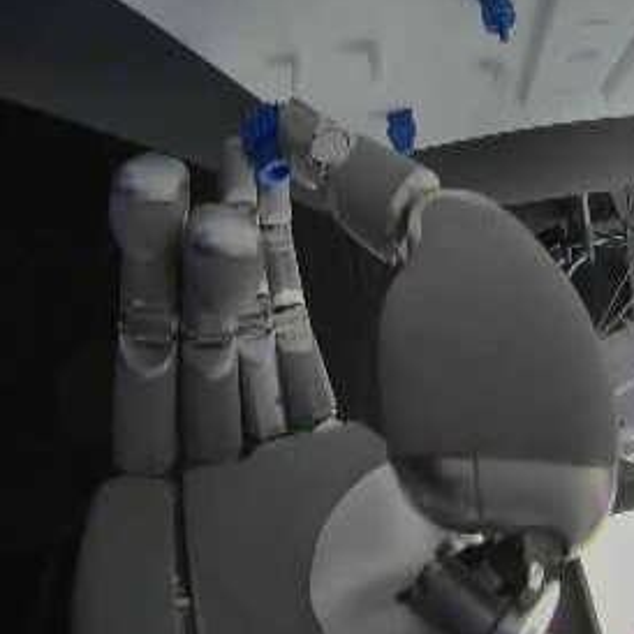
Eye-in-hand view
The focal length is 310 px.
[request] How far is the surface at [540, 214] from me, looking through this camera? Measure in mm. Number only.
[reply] 1210
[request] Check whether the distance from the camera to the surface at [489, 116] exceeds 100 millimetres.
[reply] Yes.
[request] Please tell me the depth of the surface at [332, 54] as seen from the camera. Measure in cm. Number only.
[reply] 13.1
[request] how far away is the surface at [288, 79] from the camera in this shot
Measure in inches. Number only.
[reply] 5.9
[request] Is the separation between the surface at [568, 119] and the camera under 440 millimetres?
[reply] Yes.
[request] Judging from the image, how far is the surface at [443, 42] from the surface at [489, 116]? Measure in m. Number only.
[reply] 0.101
